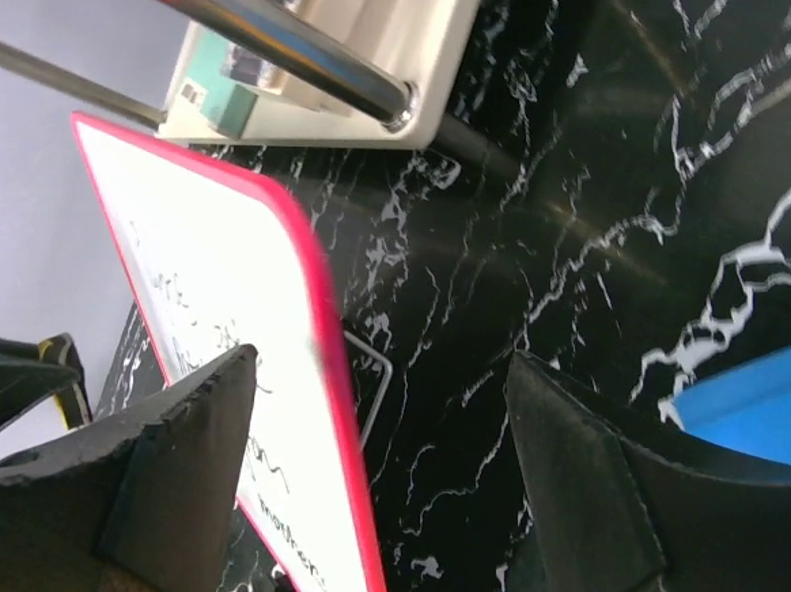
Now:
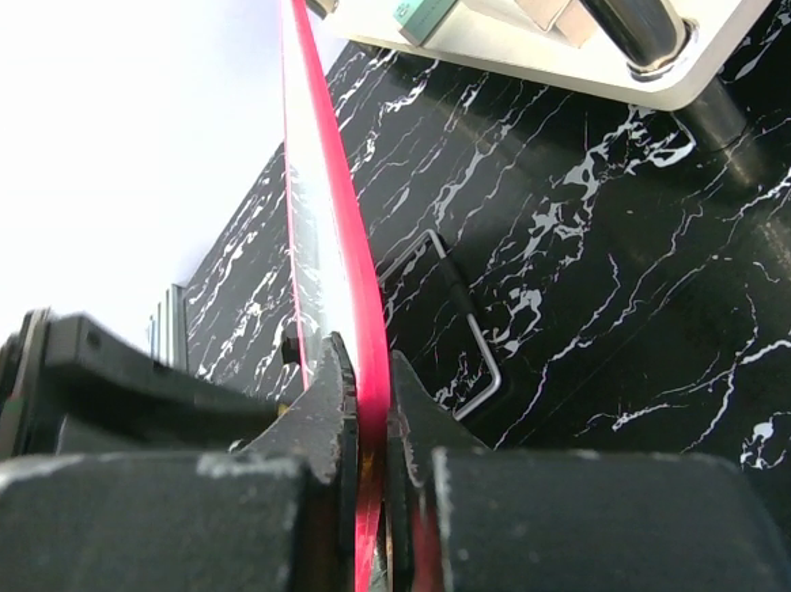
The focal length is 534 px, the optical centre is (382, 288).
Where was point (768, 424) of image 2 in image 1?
[555, 360]
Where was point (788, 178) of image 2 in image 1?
[523, 175]
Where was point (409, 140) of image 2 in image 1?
hidden
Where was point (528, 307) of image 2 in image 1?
[381, 330]
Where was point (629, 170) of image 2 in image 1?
[424, 197]
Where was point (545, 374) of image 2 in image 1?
[406, 380]
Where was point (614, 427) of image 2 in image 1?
[463, 404]
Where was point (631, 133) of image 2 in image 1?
[418, 168]
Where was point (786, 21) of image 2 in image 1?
[493, 61]
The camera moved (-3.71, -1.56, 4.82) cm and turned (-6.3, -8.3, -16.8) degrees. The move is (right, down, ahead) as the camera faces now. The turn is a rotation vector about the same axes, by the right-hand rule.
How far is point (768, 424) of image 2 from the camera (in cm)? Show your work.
In image 1: (555, 360)
Lens distortion: small
With the camera's turn undone = (555, 360) rotated by (6.3, 8.3, 16.8) degrees = (620, 364)
Shift in x = 620 - 768 = -148 px
Pixels from centre = 620 - 382 = 238 px
Depth = (focal length * move right - pixels from centre * move ahead) / shift = (534 * (-3.71) - 238 * 4.82) / (-148) = (-1981.14 - 1147.16) / (-148) = -3128.3 / (-148) = 21.1 cm
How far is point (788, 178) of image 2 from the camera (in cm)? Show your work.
In image 1: (523, 175)
Lens distortion: small
With the camera's turn undone = (523, 175) rotated by (6.3, 8.3, 16.8) degrees = (652, 166)
Shift in x = 652 - 788 = -136 px
Pixels from centre = 652 - 382 = 270 px
Depth = (focal length * move right - pixels from centre * move ahead) / shift = (534 * (-3.71) - 270 * 4.82) / (-136) = (-1981.14 - 1301.4) / (-136) = -3282.54 / (-136) = 24.1 cm
